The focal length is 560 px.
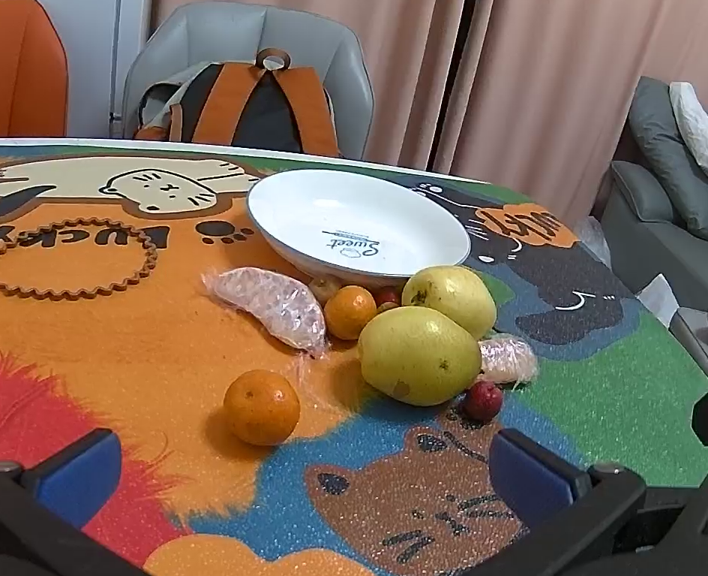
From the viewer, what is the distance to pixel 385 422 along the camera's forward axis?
0.34 meters

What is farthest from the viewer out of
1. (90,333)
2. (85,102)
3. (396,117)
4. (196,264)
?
(396,117)

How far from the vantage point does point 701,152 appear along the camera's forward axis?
1.89m

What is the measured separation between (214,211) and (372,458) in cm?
32.0

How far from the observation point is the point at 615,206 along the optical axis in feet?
6.99

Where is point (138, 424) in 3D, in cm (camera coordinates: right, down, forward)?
(-12.3, 7.8, 29.6)

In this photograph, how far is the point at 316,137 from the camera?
36.77 inches

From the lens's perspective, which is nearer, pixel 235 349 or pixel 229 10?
pixel 235 349

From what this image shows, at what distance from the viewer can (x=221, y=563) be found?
23.8cm

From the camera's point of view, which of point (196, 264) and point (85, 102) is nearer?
point (196, 264)

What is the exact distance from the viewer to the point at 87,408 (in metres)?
0.29

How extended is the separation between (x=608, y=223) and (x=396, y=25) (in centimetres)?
118.7

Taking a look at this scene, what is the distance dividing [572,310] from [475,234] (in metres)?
0.15

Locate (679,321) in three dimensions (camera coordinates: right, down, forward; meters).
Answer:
(0.835, 0.081, 1.254)

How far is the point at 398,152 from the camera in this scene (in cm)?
188.2

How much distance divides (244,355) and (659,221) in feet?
6.86

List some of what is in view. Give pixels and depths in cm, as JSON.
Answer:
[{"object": "bench", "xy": [652, 386], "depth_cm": 44.2}, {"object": "lone tangerine", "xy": [262, 406], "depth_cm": 29.1}]

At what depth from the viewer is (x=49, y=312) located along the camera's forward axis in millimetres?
357
